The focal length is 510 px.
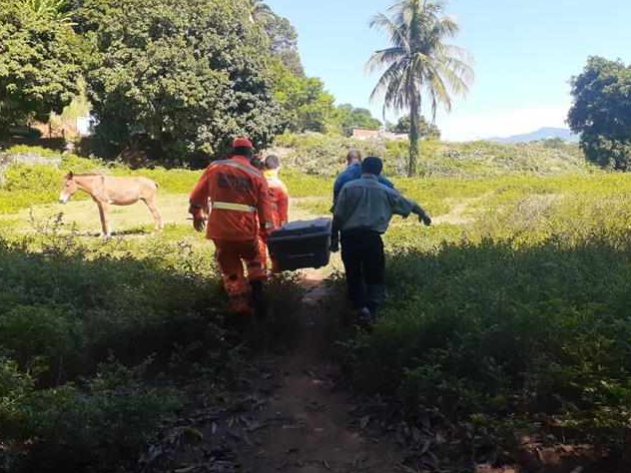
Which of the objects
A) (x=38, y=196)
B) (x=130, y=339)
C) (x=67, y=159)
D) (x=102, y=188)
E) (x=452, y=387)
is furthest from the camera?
(x=67, y=159)

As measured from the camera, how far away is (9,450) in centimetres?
261

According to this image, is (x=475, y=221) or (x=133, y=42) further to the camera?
(x=133, y=42)

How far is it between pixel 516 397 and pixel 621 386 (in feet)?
2.16

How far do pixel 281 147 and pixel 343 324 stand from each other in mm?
29724

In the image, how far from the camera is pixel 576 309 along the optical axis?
13.9 feet

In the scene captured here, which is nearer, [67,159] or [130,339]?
[130,339]

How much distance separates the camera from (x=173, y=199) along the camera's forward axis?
1980 centimetres

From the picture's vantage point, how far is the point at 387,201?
576 cm

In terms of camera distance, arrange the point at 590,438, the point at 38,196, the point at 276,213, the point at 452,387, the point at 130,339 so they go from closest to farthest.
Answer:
the point at 590,438 → the point at 452,387 → the point at 130,339 → the point at 276,213 → the point at 38,196

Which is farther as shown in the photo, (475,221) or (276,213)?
(475,221)

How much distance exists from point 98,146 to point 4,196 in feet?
49.7

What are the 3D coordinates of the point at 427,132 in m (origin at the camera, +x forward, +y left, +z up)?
(69.70, -15.39, 14.27)

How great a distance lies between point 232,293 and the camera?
548cm

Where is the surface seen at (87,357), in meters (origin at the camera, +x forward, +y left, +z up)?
(4.36, 1.95, -1.04)

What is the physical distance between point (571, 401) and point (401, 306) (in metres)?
2.37

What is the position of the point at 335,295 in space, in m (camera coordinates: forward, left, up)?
(6.29, -0.25, -0.74)

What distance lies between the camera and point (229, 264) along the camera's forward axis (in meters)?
5.57

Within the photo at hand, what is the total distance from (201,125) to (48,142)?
1213 cm

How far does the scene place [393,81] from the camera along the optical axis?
91.4 ft

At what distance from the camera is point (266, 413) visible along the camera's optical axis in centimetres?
427

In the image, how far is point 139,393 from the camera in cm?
348

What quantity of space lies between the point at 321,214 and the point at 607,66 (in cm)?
3625
